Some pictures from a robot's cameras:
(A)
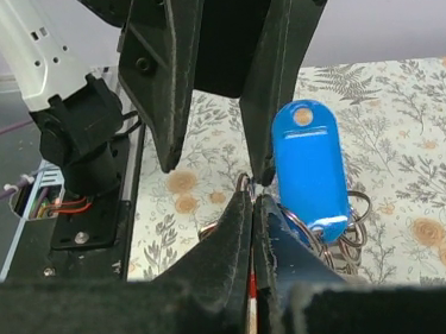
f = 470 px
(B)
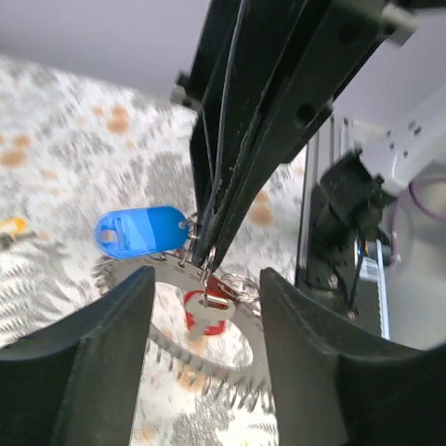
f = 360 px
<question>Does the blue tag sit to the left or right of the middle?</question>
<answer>left</answer>
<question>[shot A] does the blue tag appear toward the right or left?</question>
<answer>right</answer>
